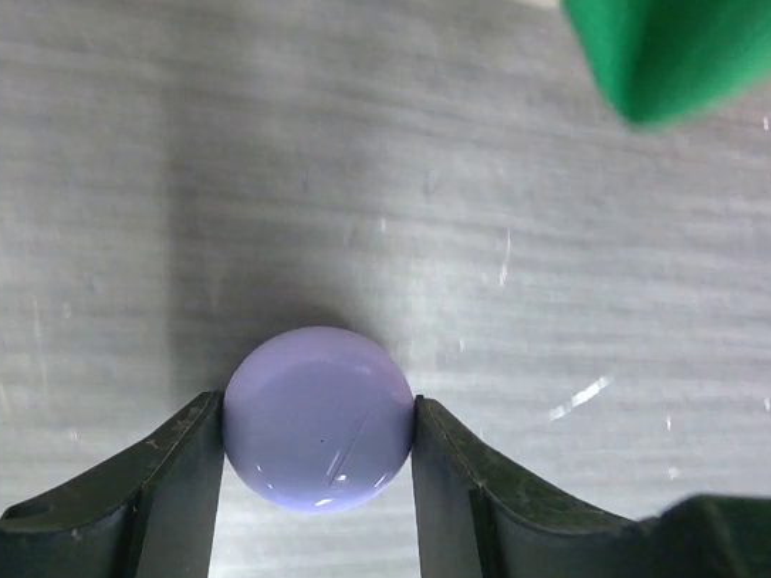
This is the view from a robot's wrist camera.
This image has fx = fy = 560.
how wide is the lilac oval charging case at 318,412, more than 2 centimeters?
Yes
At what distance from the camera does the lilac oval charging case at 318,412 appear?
13.0 centimeters or so.
